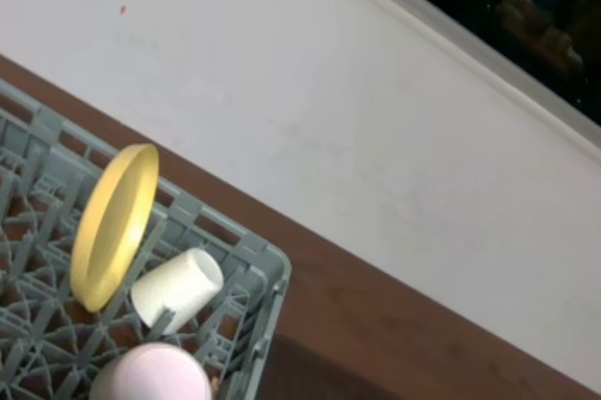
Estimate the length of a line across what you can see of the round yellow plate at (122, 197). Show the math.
Physical size ~ 16.9 cm
Opposite edges: (85, 306), (139, 145)
Apparent size = sqrt((139 - 85)**2 + (306 - 145)**2) = 170 px
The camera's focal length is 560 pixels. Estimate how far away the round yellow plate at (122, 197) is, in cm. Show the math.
Distance = focal length * physical size / apparent size = 560 * 16.9 / 170 = 55.7 cm
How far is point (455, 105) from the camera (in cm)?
73.6
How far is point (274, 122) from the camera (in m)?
0.802
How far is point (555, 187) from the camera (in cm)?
79.0
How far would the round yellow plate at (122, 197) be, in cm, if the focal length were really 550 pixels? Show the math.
Distance = focal length * physical size / apparent size = 550 * 16.9 / 170 = 54.7 cm
